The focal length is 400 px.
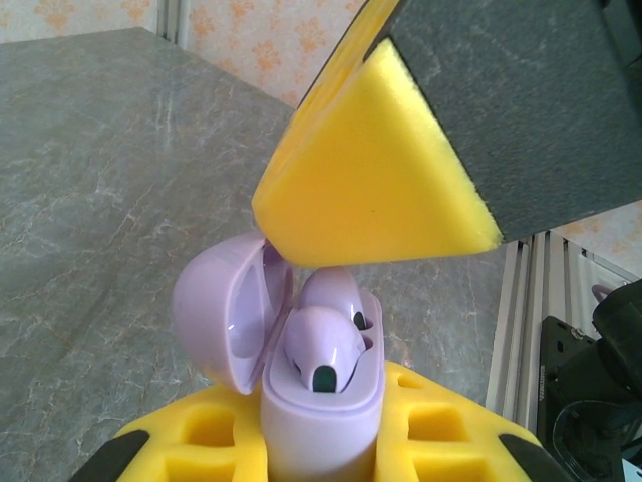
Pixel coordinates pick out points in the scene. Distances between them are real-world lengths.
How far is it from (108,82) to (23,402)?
43.4 cm

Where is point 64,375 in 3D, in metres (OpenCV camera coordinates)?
(-0.163, 0.086, 0.254)

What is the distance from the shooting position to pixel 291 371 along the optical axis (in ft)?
0.209

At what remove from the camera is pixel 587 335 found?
1.486 feet

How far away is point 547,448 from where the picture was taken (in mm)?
321

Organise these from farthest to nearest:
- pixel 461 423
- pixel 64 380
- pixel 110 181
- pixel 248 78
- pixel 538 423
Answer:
pixel 248 78 > pixel 110 181 > pixel 538 423 > pixel 64 380 > pixel 461 423

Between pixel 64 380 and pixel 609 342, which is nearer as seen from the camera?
pixel 64 380

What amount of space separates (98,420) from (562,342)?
43.8 cm

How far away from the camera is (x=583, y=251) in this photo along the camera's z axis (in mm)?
595

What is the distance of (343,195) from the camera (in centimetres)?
6.3

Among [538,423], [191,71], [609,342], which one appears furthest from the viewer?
[191,71]

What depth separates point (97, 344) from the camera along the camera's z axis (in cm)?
27.4

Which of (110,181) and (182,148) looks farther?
(182,148)

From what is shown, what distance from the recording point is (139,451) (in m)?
0.056

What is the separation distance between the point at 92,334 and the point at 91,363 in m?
0.022

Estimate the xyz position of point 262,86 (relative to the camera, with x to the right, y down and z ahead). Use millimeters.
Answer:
(-98, -282, 715)

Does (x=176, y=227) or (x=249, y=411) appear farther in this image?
(x=176, y=227)

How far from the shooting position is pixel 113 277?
0.316 m

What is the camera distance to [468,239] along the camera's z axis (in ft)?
0.194

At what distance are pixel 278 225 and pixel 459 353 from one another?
1.151ft

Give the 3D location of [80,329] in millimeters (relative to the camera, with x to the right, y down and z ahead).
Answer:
(-167, 62, 278)

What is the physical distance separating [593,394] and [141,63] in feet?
2.256

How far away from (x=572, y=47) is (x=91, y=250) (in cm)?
35.8
